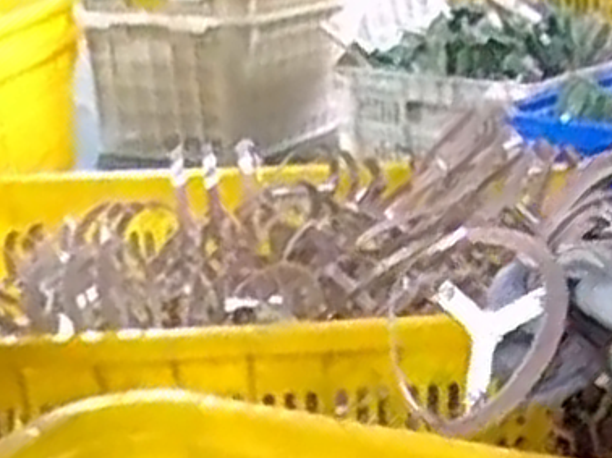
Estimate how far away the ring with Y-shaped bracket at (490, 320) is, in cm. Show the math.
Edge pixels: (471, 227), (471, 438)
Physical size ≈ 11.6 cm
Size in pixels = 438 - 227 = 211 px
Focal length ≈ 1220 px
Depth = focal length * physical size / size in pixels = 1220 * 11.6 / 211 = 67.1 cm
